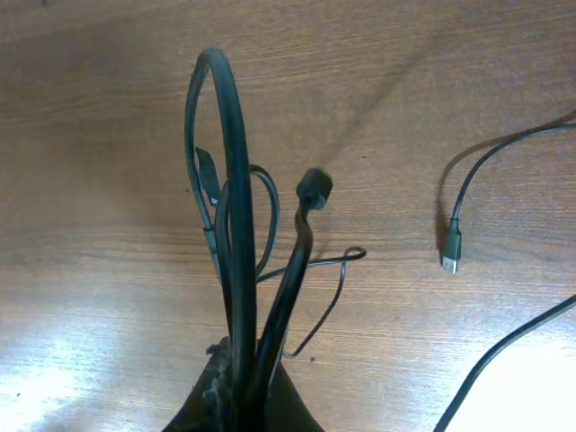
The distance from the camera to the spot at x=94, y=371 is 18in.
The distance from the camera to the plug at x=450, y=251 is 14in.
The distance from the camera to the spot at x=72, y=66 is 17in.
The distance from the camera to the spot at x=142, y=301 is 17in.
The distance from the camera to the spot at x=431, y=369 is 15in.
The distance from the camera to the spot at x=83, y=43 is 17in.
